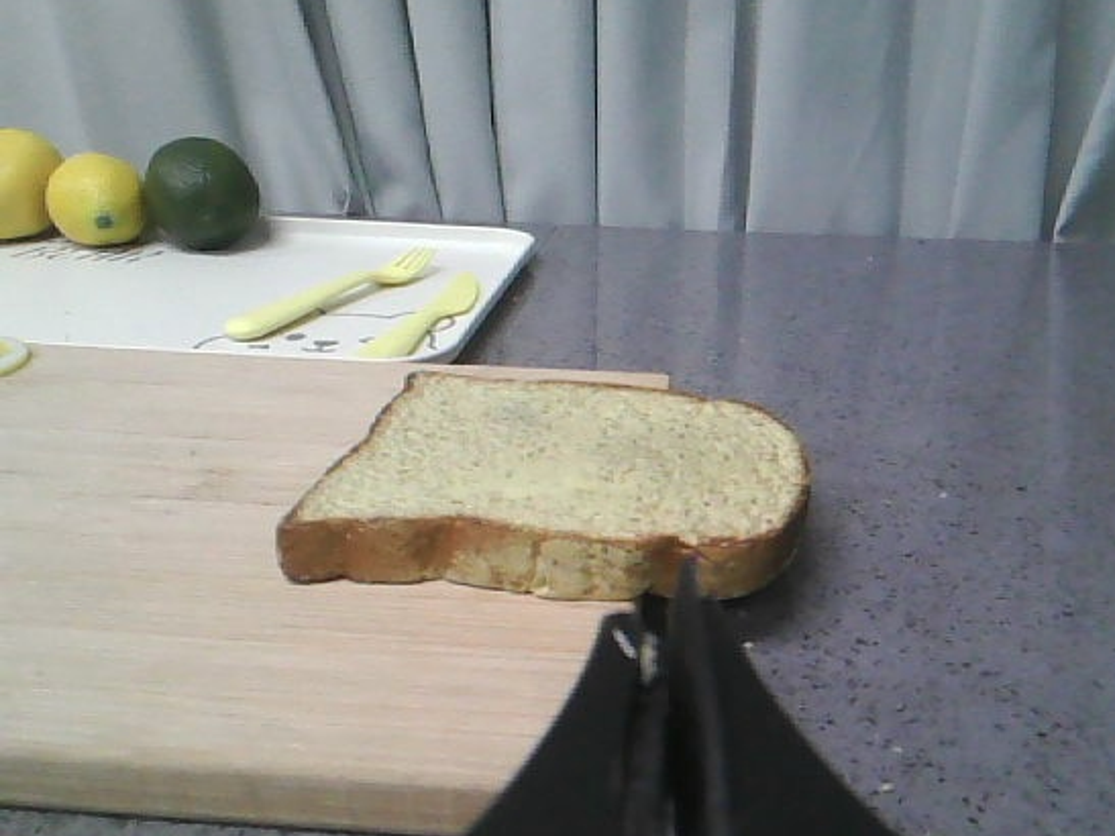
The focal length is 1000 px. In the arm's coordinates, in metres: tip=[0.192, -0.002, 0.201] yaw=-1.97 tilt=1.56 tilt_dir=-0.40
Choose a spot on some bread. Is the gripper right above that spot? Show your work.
Bread: pixel (541, 486)
Spot straight below the gripper: below the image
Offset right in the image ≈ -0.036 m
Offset up in the image ≈ 0.167 m
Image right, in the arm's axes = (cos(yaw), sin(yaw)) = (cos(-1.97), sin(-1.97)) = (-0.389, -0.921)
Image up, in the arm's axes = (-sin(yaw), cos(yaw)) = (0.921, -0.389)
Move = offset right × image right + offset up × image up = -0.036 × (-0.389, -0.921) + 0.167 × (0.921, -0.389) = (0.168, -0.032) m
New position = tip + move = (0.192, -0.002) + (0.168, -0.032) = (0.360, -0.034) m
Length of the move = √(0.168² + (-0.032)²) = 0.171 m
Lined up (within 0.02 m)? 0.171 ≥ 0.02, so no
